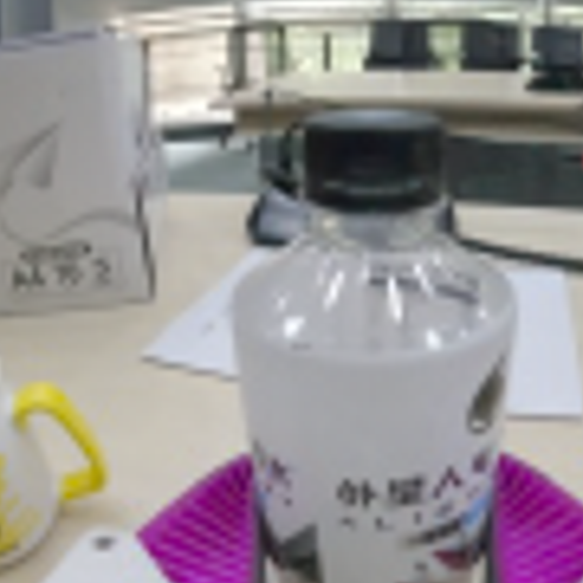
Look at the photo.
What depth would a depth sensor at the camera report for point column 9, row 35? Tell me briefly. Looks like 3.7 m.
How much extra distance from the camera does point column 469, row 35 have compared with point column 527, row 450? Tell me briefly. About 3.7 m further away.
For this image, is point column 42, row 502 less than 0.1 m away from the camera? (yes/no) no
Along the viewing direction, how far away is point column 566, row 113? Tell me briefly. That's 1.4 m.
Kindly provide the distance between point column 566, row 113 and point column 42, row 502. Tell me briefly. Somewhere around 1.6 m.
